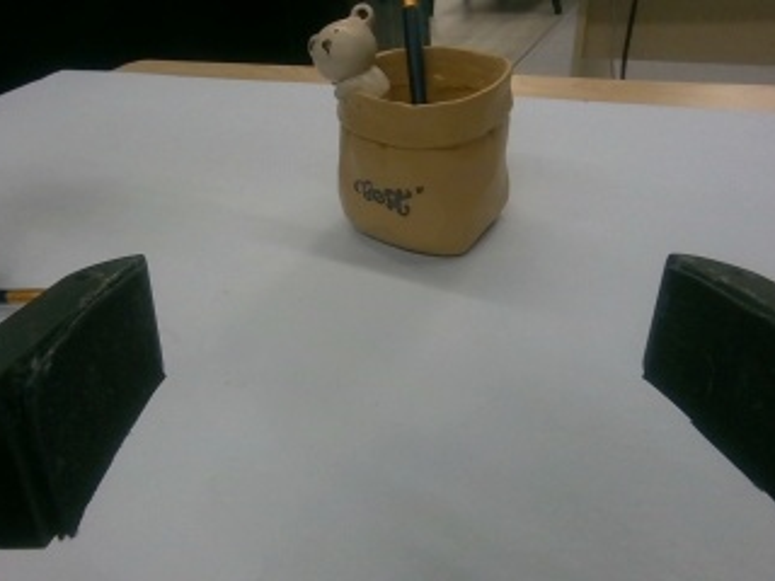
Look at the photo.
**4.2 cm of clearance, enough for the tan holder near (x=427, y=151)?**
no

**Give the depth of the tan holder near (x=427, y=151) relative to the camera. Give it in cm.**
The tan holder near (x=427, y=151) sits about 21.9 cm away.

